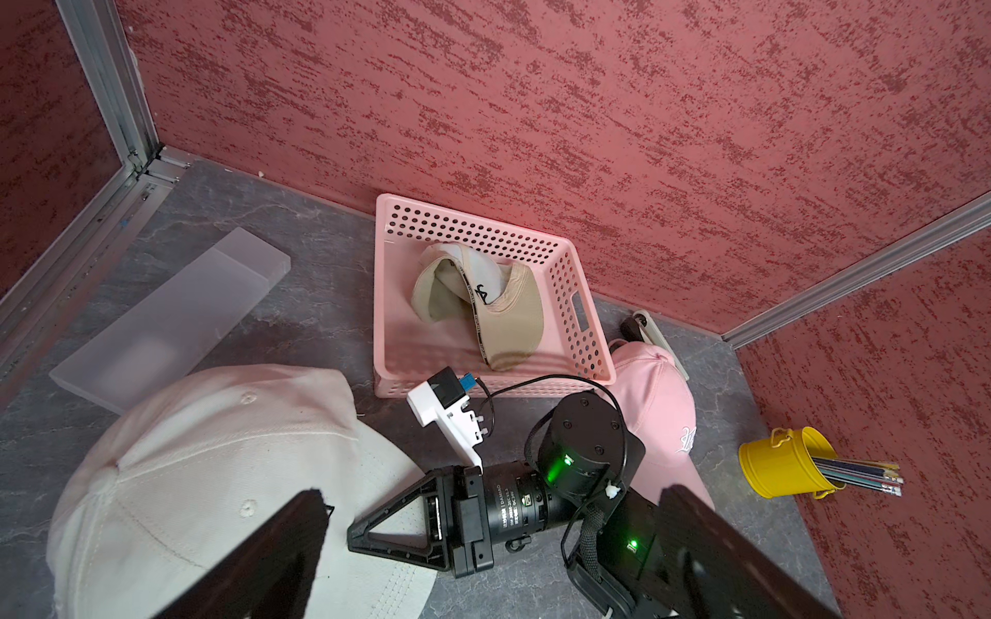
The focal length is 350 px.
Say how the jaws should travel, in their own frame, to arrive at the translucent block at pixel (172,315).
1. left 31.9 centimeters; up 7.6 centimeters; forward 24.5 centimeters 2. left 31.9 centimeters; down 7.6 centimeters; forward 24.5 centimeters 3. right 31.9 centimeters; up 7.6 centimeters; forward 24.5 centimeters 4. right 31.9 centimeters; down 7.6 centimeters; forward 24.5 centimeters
2. left 31.9 centimeters; down 7.6 centimeters; forward 24.5 centimeters
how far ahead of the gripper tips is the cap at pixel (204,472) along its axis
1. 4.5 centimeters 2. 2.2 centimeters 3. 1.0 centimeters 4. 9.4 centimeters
4. 9.4 centimeters
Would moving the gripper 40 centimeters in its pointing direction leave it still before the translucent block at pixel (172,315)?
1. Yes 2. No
2. No
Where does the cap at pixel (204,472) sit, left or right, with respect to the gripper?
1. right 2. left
2. left
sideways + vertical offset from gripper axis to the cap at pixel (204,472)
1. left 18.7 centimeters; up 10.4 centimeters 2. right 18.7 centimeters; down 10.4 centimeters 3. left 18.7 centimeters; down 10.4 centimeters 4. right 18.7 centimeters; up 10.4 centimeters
3. left 18.7 centimeters; down 10.4 centimeters
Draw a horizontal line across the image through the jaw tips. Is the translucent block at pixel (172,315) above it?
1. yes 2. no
1. yes
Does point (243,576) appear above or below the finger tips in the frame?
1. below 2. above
1. below
